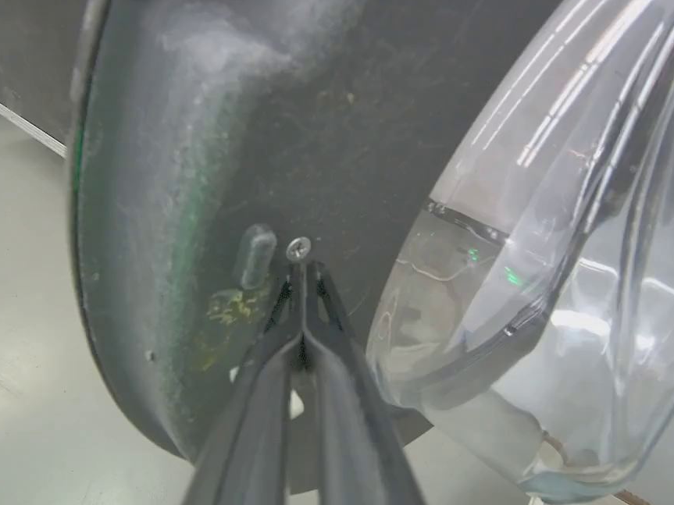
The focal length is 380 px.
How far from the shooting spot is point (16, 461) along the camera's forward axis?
0.492 m

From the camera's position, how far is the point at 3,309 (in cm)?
67.6

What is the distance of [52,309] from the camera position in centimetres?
69.9

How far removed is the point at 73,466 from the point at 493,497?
1.967 feet

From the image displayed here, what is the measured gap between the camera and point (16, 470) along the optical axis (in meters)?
0.484

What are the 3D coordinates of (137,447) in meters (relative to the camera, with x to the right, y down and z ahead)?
(-0.293, 0.287, 0.537)

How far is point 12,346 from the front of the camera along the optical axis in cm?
63.3

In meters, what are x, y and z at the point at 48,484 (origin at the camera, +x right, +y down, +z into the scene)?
(-0.391, 0.316, 0.479)

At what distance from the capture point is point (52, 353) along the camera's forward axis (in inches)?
25.03

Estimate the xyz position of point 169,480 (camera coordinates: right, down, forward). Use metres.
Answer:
(-0.233, 0.318, 0.511)

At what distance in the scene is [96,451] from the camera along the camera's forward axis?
0.524 metres

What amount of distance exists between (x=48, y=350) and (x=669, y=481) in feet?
3.185

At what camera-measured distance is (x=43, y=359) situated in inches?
24.55

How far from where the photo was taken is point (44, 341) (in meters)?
0.650
